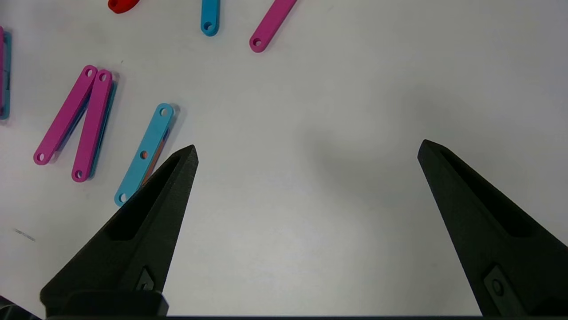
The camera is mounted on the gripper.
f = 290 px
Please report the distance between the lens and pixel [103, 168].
324 mm.
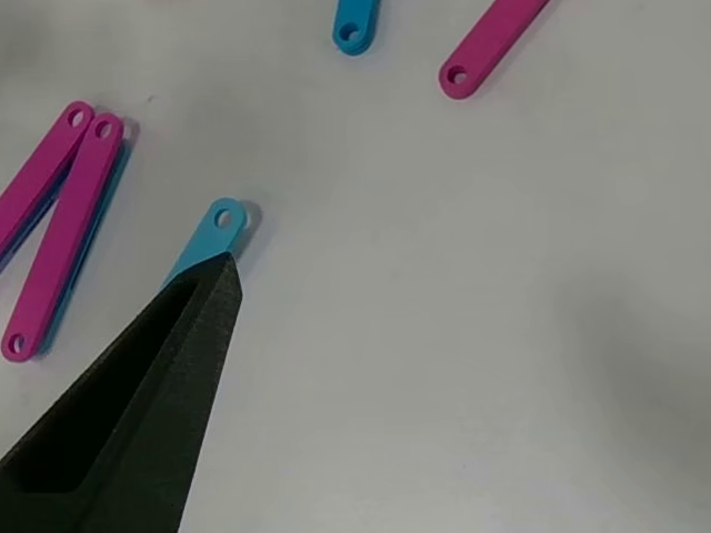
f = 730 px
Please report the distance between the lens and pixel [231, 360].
333 mm.
